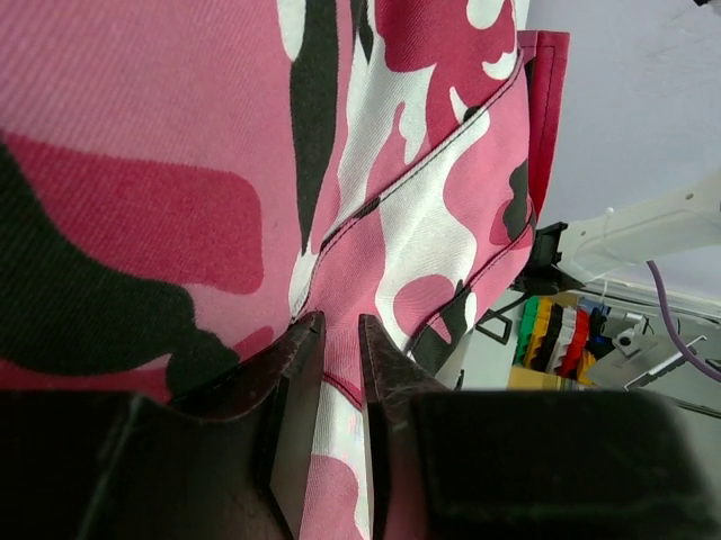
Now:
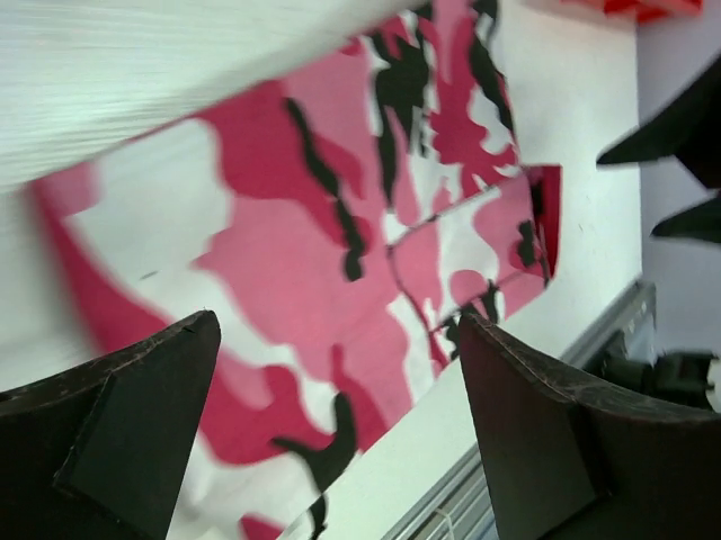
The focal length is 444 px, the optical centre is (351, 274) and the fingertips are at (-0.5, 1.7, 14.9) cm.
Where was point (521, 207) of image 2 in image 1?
[517, 140]
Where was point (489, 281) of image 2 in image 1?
[459, 284]
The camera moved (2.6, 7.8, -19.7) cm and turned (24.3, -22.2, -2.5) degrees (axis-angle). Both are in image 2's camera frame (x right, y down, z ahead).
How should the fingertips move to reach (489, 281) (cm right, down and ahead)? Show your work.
In image 1: (459, 284)
Lens distortion: small
Corrected for the turn = (459, 284) rotated by (-24.3, 22.2, 2.5) degrees = (699, 526)
Parallax in y = 526 - 281 = 245 px
Pixels from centre = 526 - 274 = 252 px
Depth = (focal length * move down - pixels from centre * move ahead) / parallax = (444 * 7.8 - 252 * (-19.7)) / 245 = (3463.2 - (-4964.4)) / 245 = 8427.6 / 245 = 34.4 cm
Right of the camera = (x - centre x) * depth / focal length = (489 - 351) * 34.4 / 444 = 10.7 cm
Down from the camera = (y - centre y) * depth / focal length = (281 - 274) * 34.4 / 444 = 0.5 cm
From the fingertips = (right, down, depth) - fingertips = (10.7, 0.5, 34.4) - (-0.5, 1.7, 14.9) = (11.2, -1.2, 19.5) cm
Is that point where the fingertips would close? no
